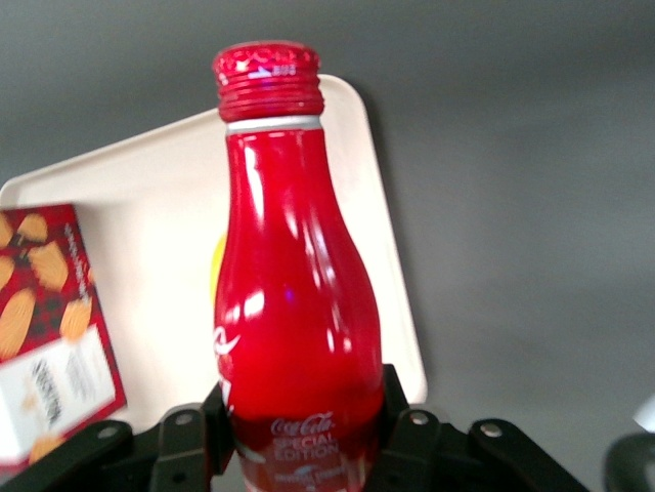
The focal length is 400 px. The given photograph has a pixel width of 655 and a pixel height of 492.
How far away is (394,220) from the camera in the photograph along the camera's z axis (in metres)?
0.285

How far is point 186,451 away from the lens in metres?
0.089

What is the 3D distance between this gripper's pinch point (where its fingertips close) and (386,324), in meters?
0.152

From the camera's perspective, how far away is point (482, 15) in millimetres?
248

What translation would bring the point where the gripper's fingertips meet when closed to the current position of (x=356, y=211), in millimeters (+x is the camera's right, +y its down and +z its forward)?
(28, -79, 135)

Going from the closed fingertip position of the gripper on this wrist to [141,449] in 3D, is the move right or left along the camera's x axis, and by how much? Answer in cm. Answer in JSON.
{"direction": "left", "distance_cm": 4.0}

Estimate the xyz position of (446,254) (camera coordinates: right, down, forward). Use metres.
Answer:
(0.081, 0.006, 0.279)

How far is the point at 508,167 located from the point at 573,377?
0.499ft

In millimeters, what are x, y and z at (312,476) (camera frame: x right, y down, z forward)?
(-5, 64, 109)

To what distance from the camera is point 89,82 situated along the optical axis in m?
0.333

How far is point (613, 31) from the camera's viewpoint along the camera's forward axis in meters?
0.231

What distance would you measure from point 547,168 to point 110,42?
34.9 centimetres

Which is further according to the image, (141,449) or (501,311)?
(501,311)

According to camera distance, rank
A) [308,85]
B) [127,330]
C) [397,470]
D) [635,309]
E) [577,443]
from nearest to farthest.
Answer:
[397,470] < [308,85] < [635,309] < [577,443] < [127,330]

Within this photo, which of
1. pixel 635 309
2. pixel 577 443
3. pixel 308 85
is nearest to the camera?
pixel 308 85

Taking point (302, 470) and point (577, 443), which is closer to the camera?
point (302, 470)

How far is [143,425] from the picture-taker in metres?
0.379

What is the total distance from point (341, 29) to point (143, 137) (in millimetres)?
182

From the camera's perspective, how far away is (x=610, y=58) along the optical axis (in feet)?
0.767

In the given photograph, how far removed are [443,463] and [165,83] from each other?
0.329m

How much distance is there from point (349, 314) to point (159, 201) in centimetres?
28.0

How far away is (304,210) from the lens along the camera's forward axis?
10.0 centimetres

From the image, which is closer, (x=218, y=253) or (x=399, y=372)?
(x=399, y=372)

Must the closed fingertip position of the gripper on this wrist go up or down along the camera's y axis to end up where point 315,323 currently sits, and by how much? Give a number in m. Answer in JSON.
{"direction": "up", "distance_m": 0.034}

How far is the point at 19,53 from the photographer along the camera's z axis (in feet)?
1.137

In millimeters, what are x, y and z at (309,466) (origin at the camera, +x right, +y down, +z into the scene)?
(-6, 61, 108)

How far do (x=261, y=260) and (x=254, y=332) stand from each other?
19 millimetres
